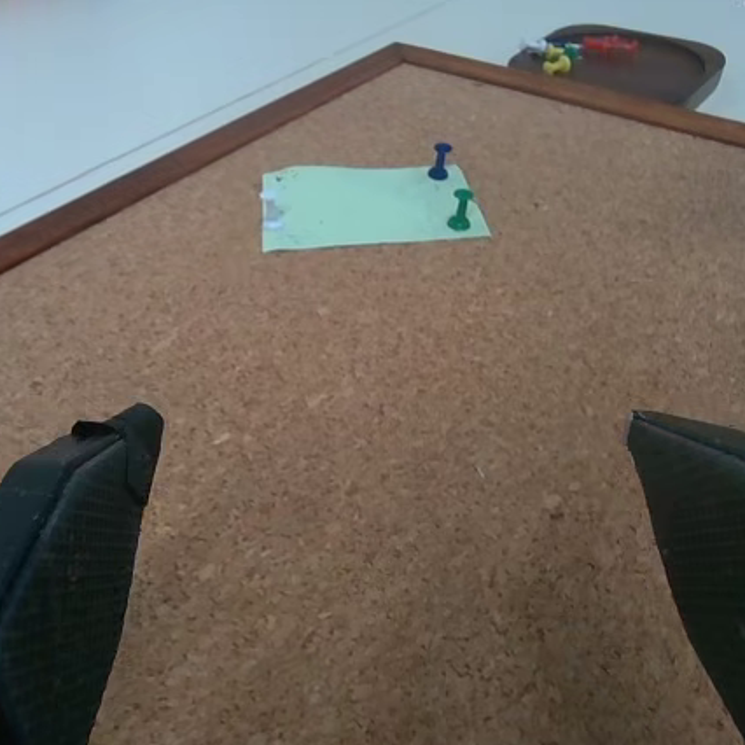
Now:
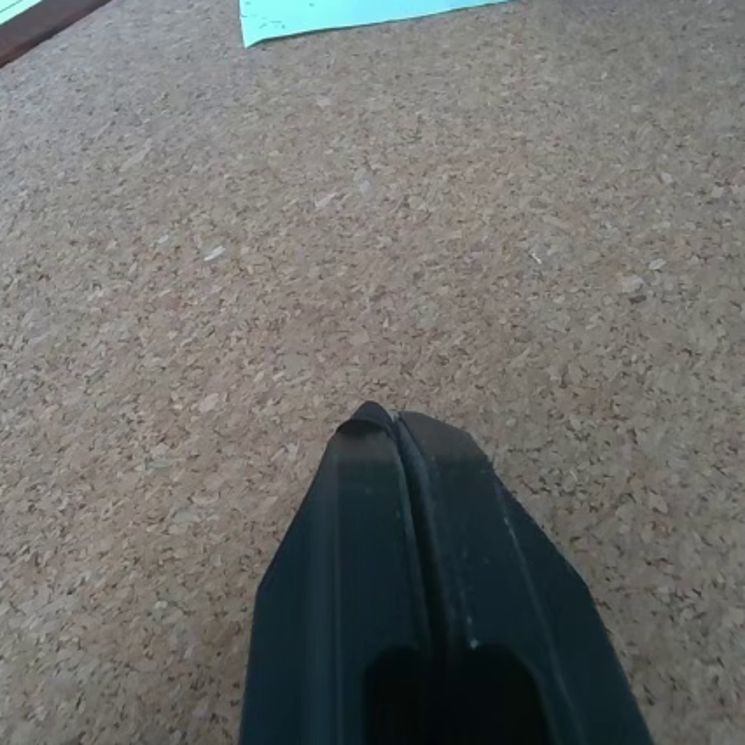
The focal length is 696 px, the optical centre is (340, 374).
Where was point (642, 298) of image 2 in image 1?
[560, 515]
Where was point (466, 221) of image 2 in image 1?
[427, 432]
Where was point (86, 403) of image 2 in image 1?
hidden
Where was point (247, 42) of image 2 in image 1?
[265, 248]
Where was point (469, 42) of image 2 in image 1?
[445, 271]
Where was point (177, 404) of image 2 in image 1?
[181, 571]
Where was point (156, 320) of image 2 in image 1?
[170, 493]
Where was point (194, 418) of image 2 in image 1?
[194, 584]
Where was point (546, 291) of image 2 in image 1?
[486, 501]
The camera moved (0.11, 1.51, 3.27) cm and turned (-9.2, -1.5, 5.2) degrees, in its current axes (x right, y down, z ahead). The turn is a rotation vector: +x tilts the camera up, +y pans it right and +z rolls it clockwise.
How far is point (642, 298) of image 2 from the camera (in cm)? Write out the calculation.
Match in image 1: (560, 515)
Lens distortion: small
With the camera's turn undone = (560, 515) rotated by (9.2, 1.5, -5.2) degrees = (583, 381)
Shift in y = 381 − 298 = 83 px
Pixels from centre = 381 − 374 = 7 px
Depth = (focal length × move down − pixels from centre × move ahead) ÷ shift = (696 × 1.51 − 7 × 3.27) ÷ 83 = (1050.96 − 22.89) ÷ 83 = 1028.07 ÷ 83 = 12.4 cm
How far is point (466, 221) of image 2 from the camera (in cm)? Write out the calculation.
Match in image 1: (427, 432)
Lens distortion: small
With the camera's turn undone = (427, 432) rotated by (9.2, 1.5, -5.2) degrees = (445, 311)
Shift in y = 311 − 221 = 90 px
Pixels from centre = 311 − 374 = -63 px
Depth = (focal length × move down − pixels from centre × move ahead) ÷ shift = (696 × 1.51 − (-63) × 3.27) ÷ 90 = (1050.96 − (-206.01)) ÷ 90 = 1256.97 ÷ 90 = 14.0 cm
